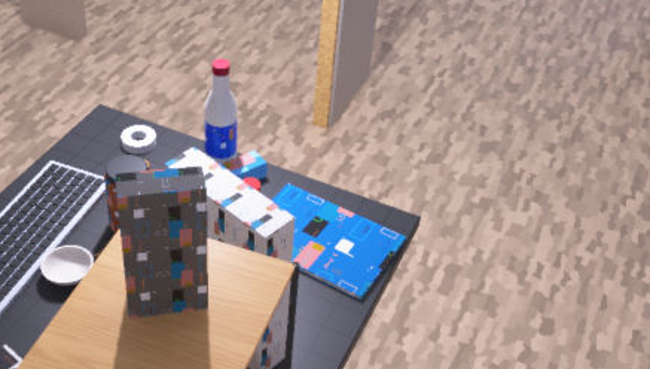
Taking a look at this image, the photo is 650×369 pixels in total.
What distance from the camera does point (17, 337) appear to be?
4.523 feet

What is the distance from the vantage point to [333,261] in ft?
5.035

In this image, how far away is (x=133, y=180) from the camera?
36.13 inches

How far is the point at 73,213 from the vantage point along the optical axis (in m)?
1.562

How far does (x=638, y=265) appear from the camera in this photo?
2.598m

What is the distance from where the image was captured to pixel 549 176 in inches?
112.84

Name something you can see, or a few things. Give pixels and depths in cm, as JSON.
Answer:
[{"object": "book", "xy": [336, 243], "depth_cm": 156.7}, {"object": "box", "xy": [164, 240], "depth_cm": 95.1}]

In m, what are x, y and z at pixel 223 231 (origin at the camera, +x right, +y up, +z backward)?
(-0.138, -0.064, -1.224)

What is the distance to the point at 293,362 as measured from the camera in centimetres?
138.4

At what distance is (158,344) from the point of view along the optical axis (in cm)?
99.8
